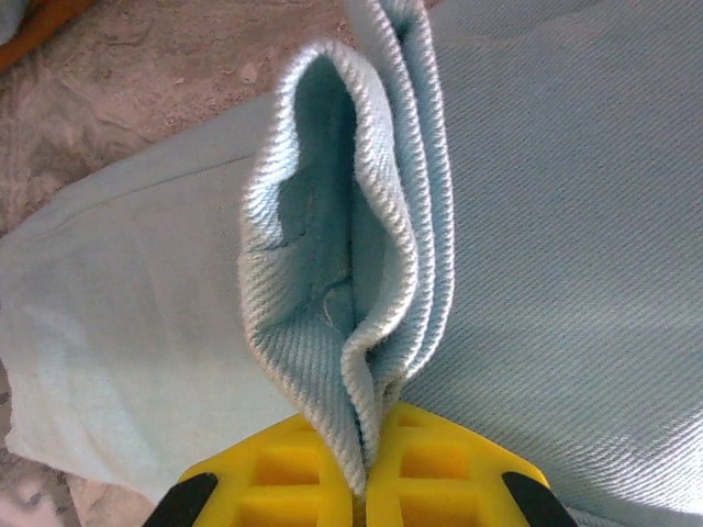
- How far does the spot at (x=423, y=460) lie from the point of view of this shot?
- Approx. 7.2 centimetres
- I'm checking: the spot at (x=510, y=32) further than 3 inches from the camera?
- Yes
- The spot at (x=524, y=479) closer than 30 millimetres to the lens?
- No
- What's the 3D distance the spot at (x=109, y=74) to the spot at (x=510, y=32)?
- Approx. 24.8 centimetres
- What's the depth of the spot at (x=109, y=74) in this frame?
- Approx. 27.3 centimetres
